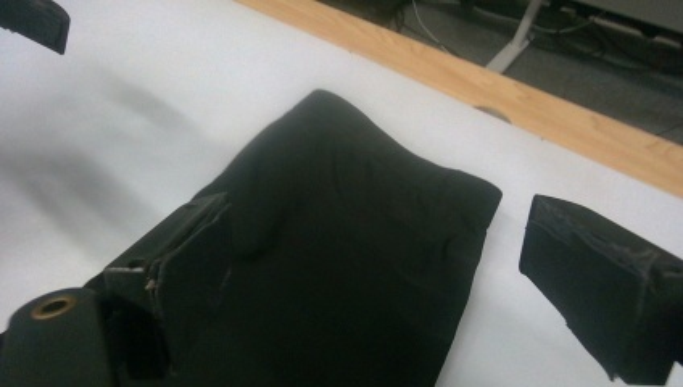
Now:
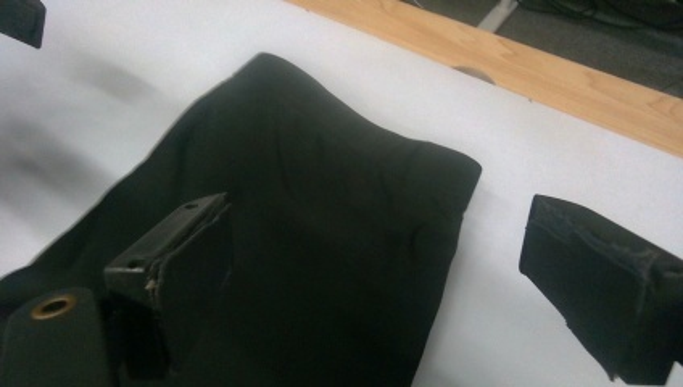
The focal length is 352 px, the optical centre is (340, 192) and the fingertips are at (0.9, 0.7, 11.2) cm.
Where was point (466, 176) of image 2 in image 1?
[489, 199]
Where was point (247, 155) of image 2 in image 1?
[307, 175]
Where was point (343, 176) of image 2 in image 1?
[388, 195]
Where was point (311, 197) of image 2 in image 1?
[361, 212]
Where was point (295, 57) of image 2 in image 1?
[345, 93]
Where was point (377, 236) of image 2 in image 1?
[415, 245]
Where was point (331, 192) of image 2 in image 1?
[377, 208]
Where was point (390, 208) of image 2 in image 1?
[426, 223]
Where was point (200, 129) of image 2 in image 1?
[266, 152]
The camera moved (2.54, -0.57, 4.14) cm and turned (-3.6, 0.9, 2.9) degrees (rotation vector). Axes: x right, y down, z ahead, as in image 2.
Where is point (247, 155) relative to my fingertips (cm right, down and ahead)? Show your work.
Match in image 1: (307, 175)
Lens distortion: small
Corrected for the turn = (307, 175) rotated by (3.6, -0.9, -2.9) degrees = (300, 155)
Shift in x = 300 - 247 = 53 px
Pixels from centre = 300 - 340 = -40 px
Depth = (focal length × move right - pixels from centre × move ahead) / shift = (352 × 2.54 - (-40) × 4.14) / 53 = (894.08 - (-165.6)) / 53 = 1059.68 / 53 = 20.0 cm
Right of the camera = (x - centre x) × depth / focal length = (247 - 340) × 20.0 / 352 = -5.3 cm
Down from the camera = (y - centre y) × depth / focal length = (155 - 192) × 20.0 / 352 = -2.1 cm
Offset = (right, down, depth) - fingertips = (-5.3, -2.1, 20.0) - (0.9, 0.7, 11.2) = (-6.2, -2.8, 8.8) cm
Would closing now pinch that exact spot? no
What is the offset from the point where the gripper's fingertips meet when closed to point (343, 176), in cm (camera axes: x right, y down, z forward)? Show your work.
Match in image 1: (388, 195)
Lens distortion: small
Corrected for the turn = (388, 195) rotated by (3.6, -0.9, -2.9) degrees = (382, 171)
Shift in x = 382 - 343 = 39 px
Pixels from centre = 382 - 340 = 42 px
Depth = (focal length × move right - pixels from centre × move ahead) / shift = (352 × 2.54 - 42 × 4.14) / 39 = (894.08 - 173.88) / 39 = 720.2 / 39 = 18.5 cm
Right of the camera = (x - centre x) × depth / focal length = (343 - 340) × 18.5 / 352 = 0.2 cm
Down from the camera = (y - centre y) × depth / focal length = (176 - 192) × 18.5 / 352 = -0.8 cm
Offset = (right, down, depth) - fingertips = (0.2, -0.8, 18.5) - (0.9, 0.7, 11.2) = (-0.7, -1.5, 7.3) cm
Would closing now pinch that exact spot? no
